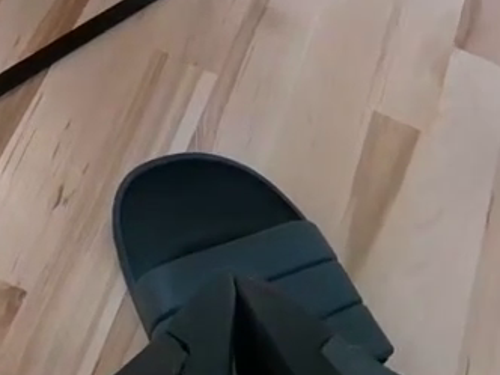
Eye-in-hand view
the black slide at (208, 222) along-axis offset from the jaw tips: 11.3 cm.
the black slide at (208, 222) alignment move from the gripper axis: 0.5 cm left and 2.6 cm down.
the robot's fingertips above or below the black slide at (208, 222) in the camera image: Below.
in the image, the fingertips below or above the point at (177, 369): Above.
